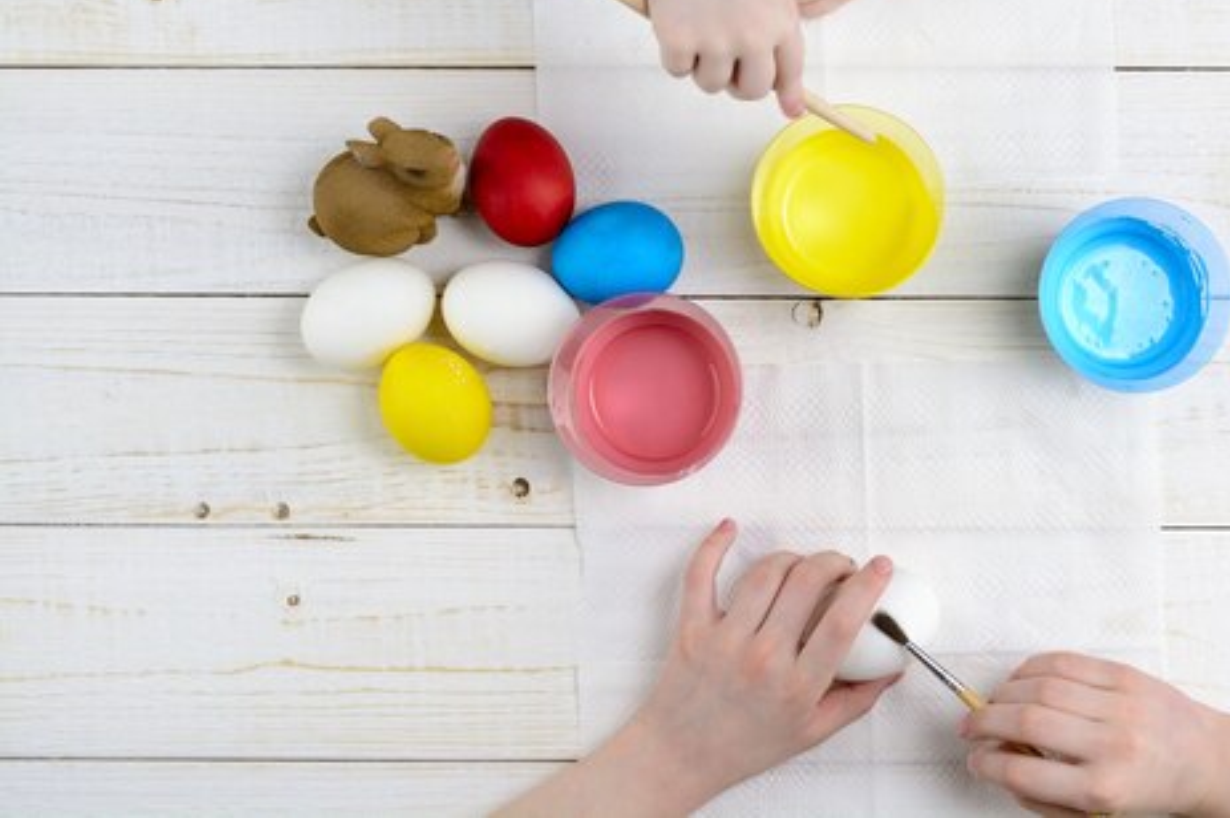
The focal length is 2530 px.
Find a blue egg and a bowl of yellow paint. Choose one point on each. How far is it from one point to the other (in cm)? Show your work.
Blue egg: at (617, 253), depth ≈ 104.7 cm
Bowl of yellow paint: at (848, 205), depth ≈ 107.7 cm
Offset in the image plane ≈ 9.8 cm
Depth offset = 107.7 − 104.7 = 3.0 cm
Straight-line distance = √(offset in the image plane² + depth offset²) = √(9.8² + 3.0²) = 10.2 cm
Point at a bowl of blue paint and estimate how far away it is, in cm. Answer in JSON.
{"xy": [1135, 296], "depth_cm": 108.0}
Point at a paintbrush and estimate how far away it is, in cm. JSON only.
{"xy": [638, 1], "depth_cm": 96.9}
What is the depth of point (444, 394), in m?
1.044
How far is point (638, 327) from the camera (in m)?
1.067
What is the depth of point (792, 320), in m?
1.090
